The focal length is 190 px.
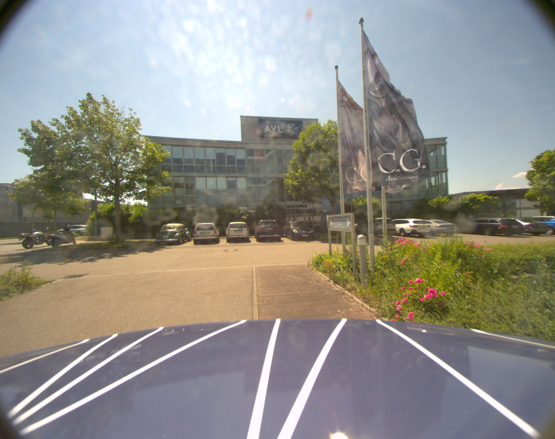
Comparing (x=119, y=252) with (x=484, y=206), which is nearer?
(x=119, y=252)

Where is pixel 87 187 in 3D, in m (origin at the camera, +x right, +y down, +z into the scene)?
(-13.51, -2.37, 13.75)

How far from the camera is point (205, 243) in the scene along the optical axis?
48.9 ft

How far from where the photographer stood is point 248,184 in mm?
24825

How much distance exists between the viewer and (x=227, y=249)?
11.8 metres

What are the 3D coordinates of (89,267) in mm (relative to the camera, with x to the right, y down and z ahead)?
(-7491, 1800, 7737)

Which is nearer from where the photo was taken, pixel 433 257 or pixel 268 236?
pixel 433 257

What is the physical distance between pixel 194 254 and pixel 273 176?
1676cm

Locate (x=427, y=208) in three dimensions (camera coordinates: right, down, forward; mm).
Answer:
(16894, -1527, 22173)

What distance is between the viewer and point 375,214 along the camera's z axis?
851 inches

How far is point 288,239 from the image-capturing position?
16.6 meters

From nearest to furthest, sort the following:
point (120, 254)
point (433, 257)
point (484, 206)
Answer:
point (433, 257) < point (120, 254) < point (484, 206)

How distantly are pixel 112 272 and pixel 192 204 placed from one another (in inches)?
663

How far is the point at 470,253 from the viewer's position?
6.11 m

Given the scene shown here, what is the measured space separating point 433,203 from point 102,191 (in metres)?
30.3

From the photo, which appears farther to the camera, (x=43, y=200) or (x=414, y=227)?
(x=43, y=200)

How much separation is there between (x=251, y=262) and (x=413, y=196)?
26547 mm

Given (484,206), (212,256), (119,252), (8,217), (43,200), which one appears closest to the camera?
(212,256)

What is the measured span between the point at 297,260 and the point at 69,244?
16.0 m

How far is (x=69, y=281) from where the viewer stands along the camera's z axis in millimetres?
5968

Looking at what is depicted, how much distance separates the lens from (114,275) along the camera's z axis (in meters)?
6.58

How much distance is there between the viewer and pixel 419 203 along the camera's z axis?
23.2 metres

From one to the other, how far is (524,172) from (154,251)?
38254mm
